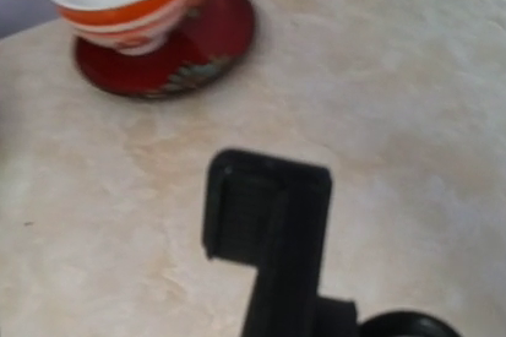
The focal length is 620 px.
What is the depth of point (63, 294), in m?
0.40
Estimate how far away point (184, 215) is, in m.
0.42
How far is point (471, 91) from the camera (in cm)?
44.8
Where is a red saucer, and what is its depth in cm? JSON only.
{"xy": [213, 37], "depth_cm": 52.0}
